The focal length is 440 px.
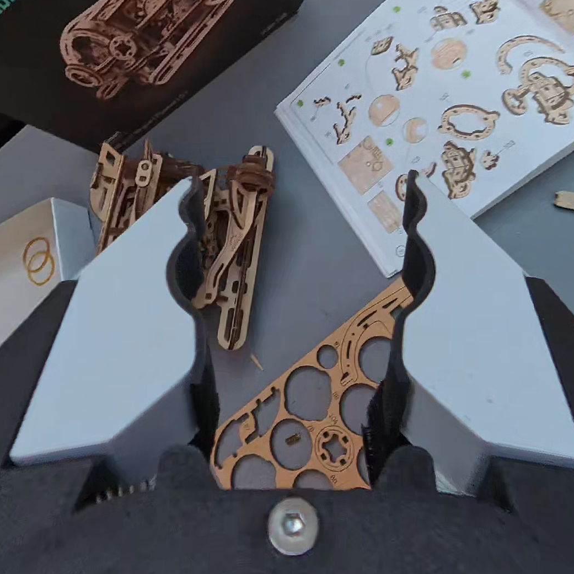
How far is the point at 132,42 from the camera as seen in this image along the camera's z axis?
0.261m

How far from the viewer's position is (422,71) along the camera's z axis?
238mm

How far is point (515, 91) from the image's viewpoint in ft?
0.700

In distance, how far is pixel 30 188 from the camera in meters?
0.392

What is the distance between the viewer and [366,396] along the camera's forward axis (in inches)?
9.93

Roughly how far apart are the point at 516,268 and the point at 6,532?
9.3 centimetres

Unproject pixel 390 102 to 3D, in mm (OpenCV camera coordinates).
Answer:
(63, -111, 249)

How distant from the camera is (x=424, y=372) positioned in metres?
0.074

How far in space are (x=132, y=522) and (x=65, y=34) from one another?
0.896ft

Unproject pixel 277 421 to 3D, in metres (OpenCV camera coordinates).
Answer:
(-0.004, 0.073, 0.269)

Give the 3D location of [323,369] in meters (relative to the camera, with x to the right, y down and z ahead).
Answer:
(0.022, 0.043, 0.260)

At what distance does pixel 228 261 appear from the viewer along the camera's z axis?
0.841ft

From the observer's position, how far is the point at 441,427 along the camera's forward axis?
69 millimetres

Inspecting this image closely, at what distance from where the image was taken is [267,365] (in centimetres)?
27.9
